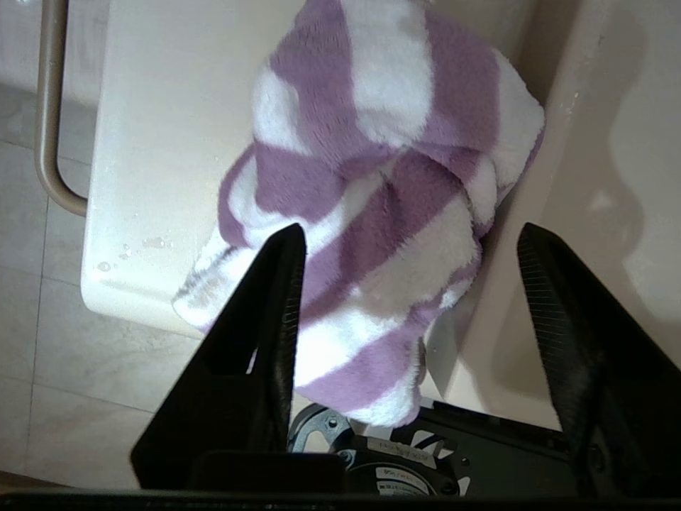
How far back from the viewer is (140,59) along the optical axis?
0.828ft

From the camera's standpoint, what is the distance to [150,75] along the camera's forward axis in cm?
25.4

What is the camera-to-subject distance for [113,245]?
10.93 inches

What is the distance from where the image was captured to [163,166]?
0.868 ft

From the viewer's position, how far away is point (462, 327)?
21.6cm

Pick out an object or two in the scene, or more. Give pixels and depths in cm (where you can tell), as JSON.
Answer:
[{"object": "counter", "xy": [157, 142], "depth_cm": 26.2}, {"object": "towel", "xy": [370, 155]}]

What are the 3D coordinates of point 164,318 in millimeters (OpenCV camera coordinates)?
(-105, 38, 282)

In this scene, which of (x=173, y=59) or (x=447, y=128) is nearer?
(x=447, y=128)

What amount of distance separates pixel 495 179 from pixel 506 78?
37 mm

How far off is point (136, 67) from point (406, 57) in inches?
6.63

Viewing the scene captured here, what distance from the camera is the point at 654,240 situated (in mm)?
291

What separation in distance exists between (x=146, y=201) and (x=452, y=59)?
0.625 feet

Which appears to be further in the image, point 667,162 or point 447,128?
point 667,162

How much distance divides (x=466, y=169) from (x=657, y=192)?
201mm

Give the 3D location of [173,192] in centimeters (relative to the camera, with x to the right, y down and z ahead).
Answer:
(-9.4, -3.5, 26.7)

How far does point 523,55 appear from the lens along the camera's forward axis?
226mm

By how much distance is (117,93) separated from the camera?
257mm
